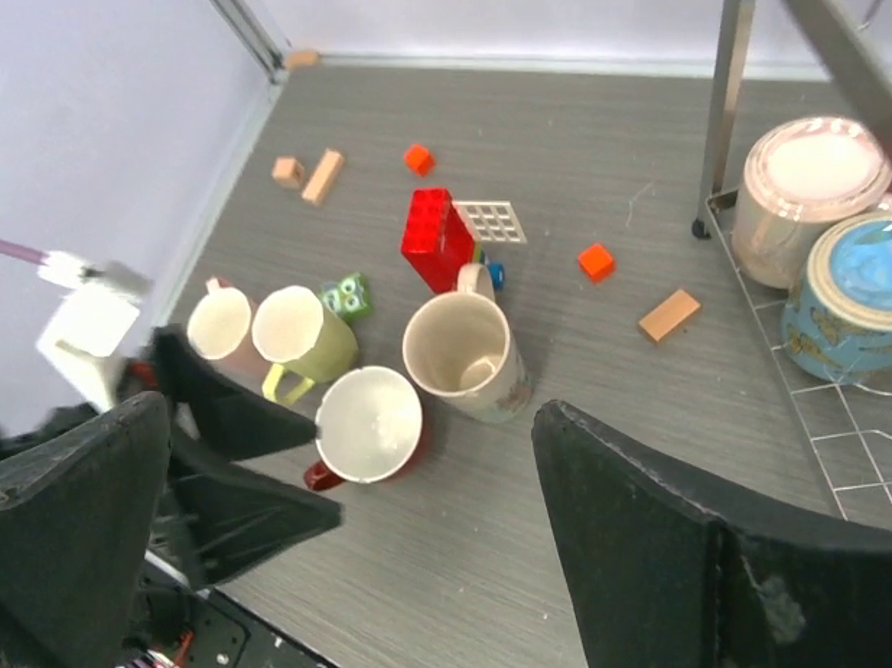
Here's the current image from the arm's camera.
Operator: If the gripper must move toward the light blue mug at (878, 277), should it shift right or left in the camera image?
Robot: right
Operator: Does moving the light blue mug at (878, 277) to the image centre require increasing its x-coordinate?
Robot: no
